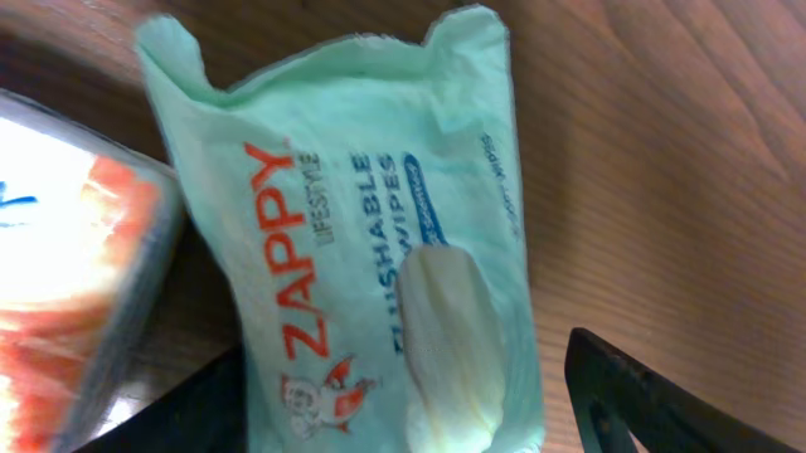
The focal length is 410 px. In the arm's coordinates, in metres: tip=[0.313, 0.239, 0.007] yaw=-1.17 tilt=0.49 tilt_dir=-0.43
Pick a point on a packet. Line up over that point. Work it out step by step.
Packet: at (91, 208)
Going straight down, the gripper lands at: (398, 374)
Offset right in the image: about -0.053 m
Offset up in the image: about 0.041 m
Image right, in the arm's axes = (cos(yaw), sin(yaw)) = (cos(-1.17), sin(-1.17)) = (0.390, -0.921)
Image up, in the arm's axes = (-sin(yaw), cos(yaw)) = (0.921, 0.390)
Move = offset right * image right + offset up * image up = -0.053 * (0.390, -0.921) + 0.041 * (0.921, 0.390) = (0.017, 0.065) m
Target = tip + move = (0.313, 0.239) + (0.017, 0.065) = (0.330, 0.304) m
Distance to move = sqrt(0.017^2 + 0.065^2) = 0.067 m
Already lined up (within 0.02 m)? 0.067 >= 0.02, so no
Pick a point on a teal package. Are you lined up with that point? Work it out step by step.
Teal package: at (345, 159)
Going straight down, the gripper lands at: (398, 374)
Offset right in the image: about -0.017 m
Offset up in the image: about 0.049 m
Image right, in the arm's axes = (cos(yaw), sin(yaw)) = (cos(-1.17), sin(-1.17)) = (0.390, -0.921)
Image up, in the arm's axes = (-sin(yaw), cos(yaw)) = (0.921, 0.390)
Move = offset right * image right + offset up * image up = -0.017 * (0.390, -0.921) + 0.049 * (0.921, 0.390) = (0.038, 0.035) m
Target = tip + move = (0.313, 0.239) + (0.038, 0.035) = (0.351, 0.274) m
Distance to move = sqrt(0.038^2 + 0.035^2) = 0.052 m
Lined up (within 0.02 m)? 0.052 >= 0.02, so no
